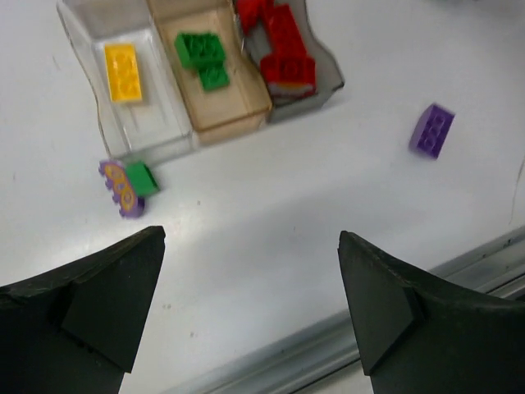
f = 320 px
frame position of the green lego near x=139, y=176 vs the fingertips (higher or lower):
higher
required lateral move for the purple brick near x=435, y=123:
right
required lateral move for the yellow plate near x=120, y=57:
left
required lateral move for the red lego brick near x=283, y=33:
right
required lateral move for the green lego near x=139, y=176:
left
